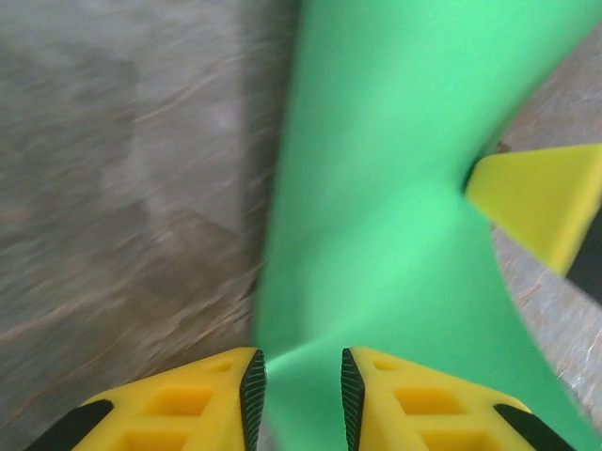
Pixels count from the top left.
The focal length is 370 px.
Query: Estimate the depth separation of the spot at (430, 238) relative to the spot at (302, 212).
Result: 31 mm
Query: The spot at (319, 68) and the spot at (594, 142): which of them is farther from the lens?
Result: the spot at (594, 142)
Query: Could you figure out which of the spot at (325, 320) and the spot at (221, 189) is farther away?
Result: the spot at (325, 320)
